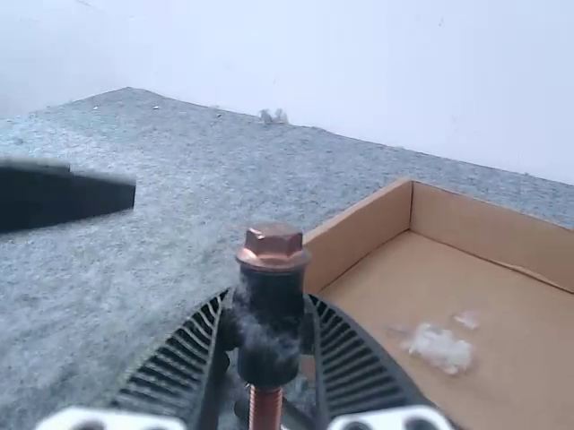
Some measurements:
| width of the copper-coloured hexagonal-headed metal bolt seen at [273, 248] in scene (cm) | 1.6 |
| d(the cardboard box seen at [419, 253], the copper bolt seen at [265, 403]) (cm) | 17.7 |
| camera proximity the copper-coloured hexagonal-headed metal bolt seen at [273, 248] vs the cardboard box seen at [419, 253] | copper-coloured hexagonal-headed metal bolt |
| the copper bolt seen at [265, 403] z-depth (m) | 0.112 |
